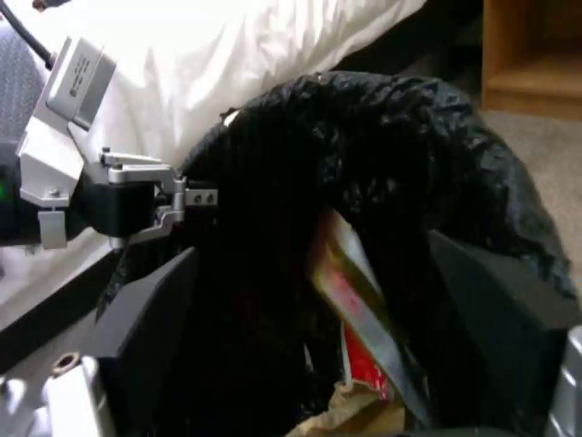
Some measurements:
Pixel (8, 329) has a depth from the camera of 50.6 centimetres.
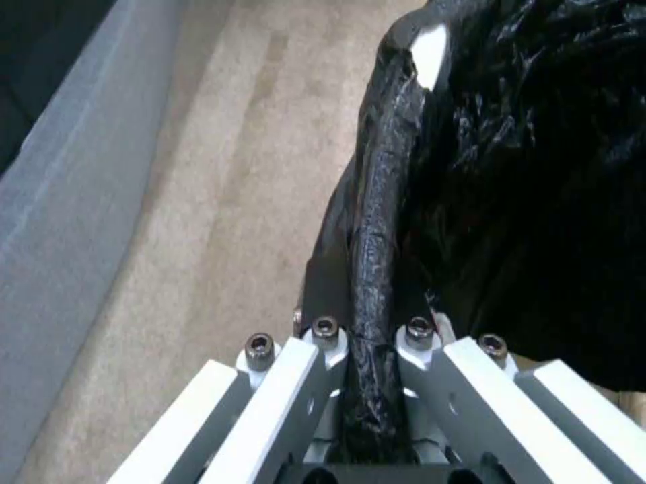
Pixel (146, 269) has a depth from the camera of 52.3 centimetres.
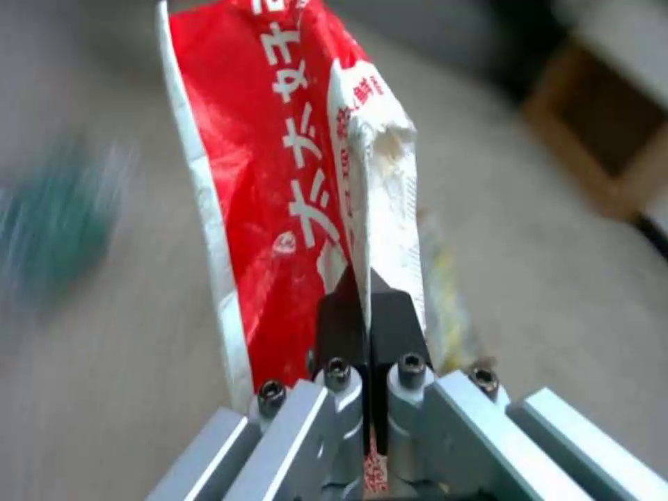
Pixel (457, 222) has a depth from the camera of 57.1 centimetres.
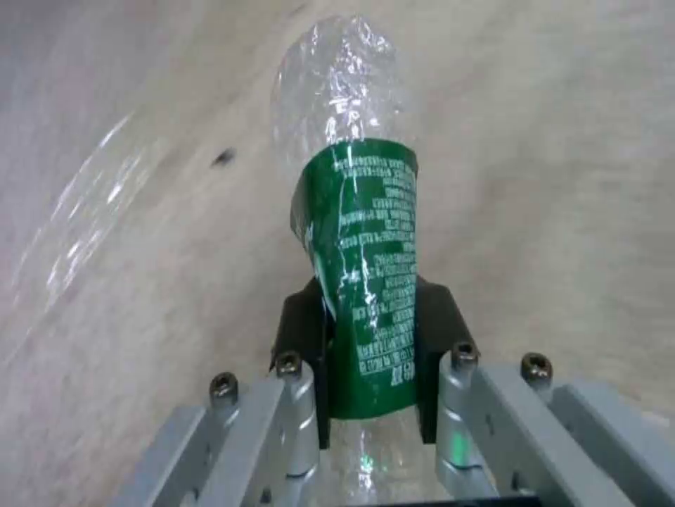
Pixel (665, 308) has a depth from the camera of 17.7 centimetres.
